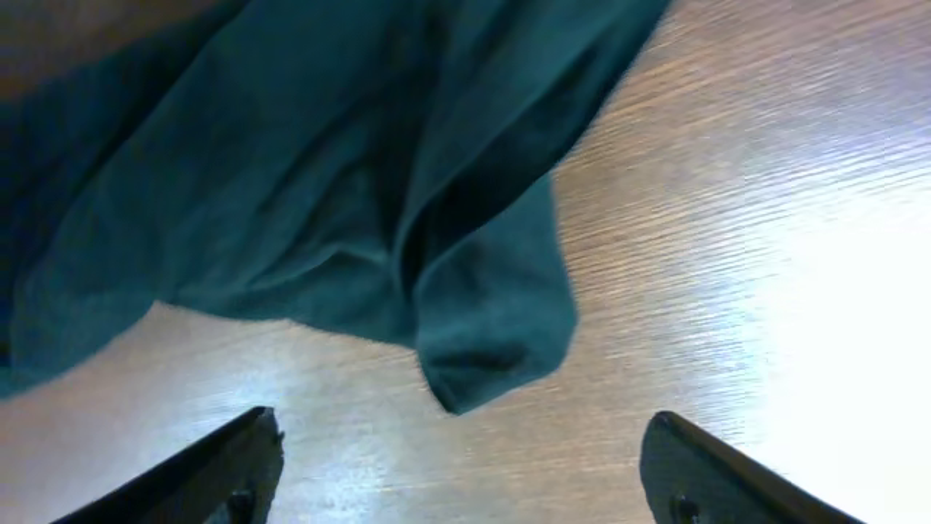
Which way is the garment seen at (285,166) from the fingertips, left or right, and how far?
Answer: left 8.2 cm
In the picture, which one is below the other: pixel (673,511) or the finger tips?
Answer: pixel (673,511)
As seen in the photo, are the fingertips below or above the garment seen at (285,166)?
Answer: below
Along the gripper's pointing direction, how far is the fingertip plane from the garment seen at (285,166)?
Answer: roughly 14.4 cm
